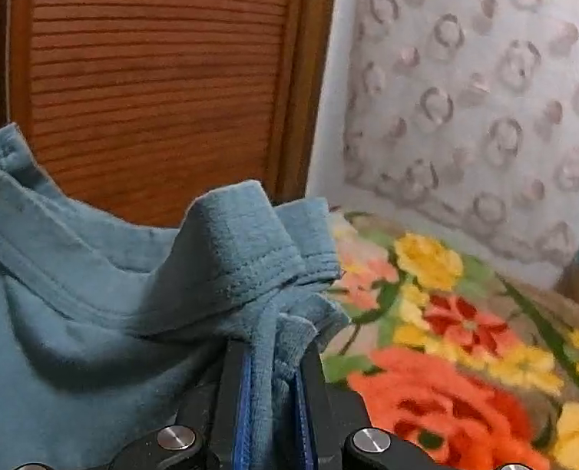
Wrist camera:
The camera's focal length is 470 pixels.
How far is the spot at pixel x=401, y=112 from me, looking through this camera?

~201.9 centimeters

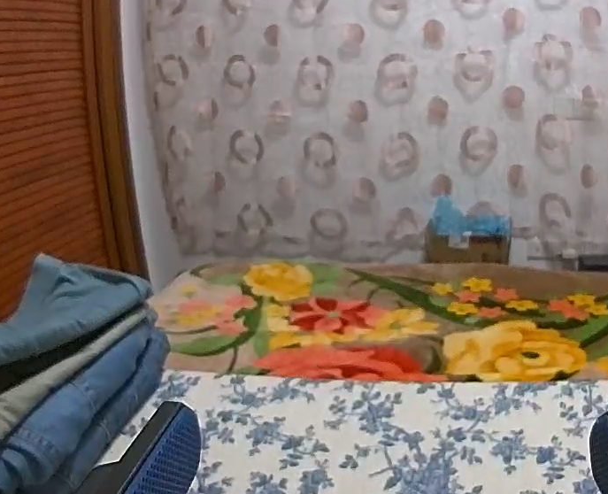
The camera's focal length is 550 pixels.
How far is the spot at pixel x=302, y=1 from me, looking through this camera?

~209.0 centimeters

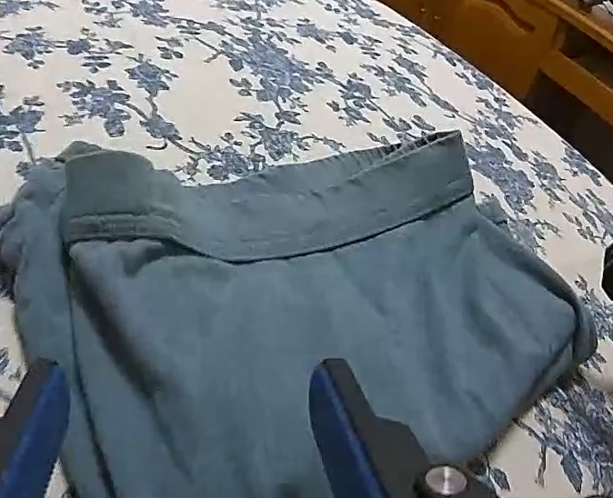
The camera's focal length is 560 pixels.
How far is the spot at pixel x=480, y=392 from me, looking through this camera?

~19.0 centimeters

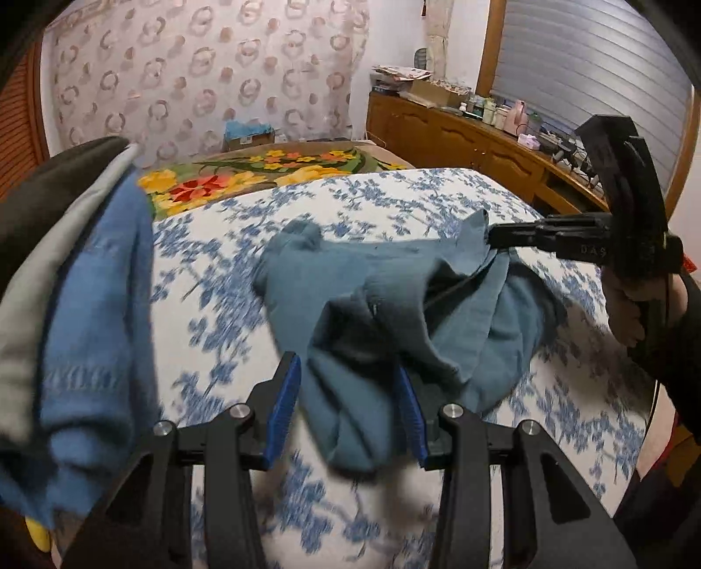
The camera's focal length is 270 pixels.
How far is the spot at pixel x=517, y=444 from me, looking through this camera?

~6.0 centimeters

